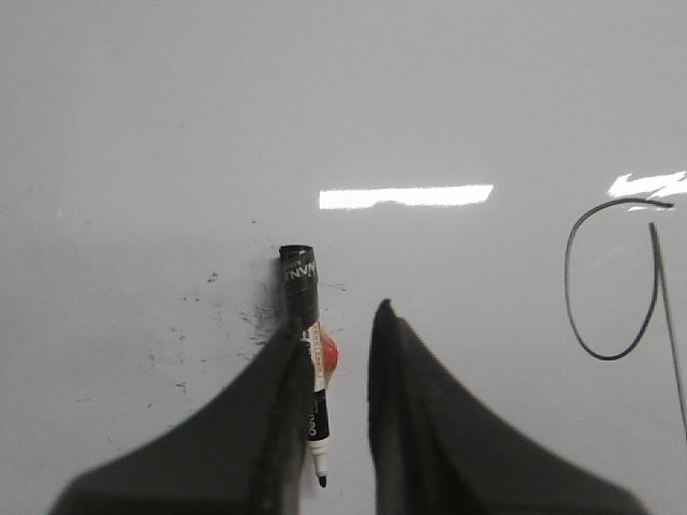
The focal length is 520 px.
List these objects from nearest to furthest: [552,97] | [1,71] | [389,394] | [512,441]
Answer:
[512,441]
[389,394]
[1,71]
[552,97]

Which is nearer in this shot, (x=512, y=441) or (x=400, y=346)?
(x=512, y=441)

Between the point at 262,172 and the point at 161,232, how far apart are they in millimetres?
70

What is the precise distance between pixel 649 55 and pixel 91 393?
0.413 metres

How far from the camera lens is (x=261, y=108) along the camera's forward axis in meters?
0.322

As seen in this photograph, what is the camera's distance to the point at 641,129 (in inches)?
13.95

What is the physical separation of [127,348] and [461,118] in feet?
0.820

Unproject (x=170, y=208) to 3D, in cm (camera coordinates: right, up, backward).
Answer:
(-10.4, 1.5, -31.7)

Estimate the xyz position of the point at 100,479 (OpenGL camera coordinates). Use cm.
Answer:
(-2.8, -2.8, -6.0)

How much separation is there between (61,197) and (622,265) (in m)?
0.355

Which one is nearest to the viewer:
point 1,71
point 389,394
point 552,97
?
point 389,394

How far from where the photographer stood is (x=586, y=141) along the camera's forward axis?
351 mm

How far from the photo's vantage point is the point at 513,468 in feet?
0.200

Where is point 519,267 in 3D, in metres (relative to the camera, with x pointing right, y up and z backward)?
(0.115, -0.022, -0.346)

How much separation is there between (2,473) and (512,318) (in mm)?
323

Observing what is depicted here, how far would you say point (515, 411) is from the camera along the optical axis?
34.5cm

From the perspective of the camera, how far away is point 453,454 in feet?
0.210

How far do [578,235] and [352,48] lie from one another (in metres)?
0.191

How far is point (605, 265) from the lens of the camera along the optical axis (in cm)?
35.3

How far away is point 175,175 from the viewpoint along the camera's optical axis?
31.6 centimetres

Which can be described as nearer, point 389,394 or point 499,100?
point 389,394

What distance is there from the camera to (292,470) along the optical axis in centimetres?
9.2

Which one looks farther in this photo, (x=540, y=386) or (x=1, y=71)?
(x=540, y=386)
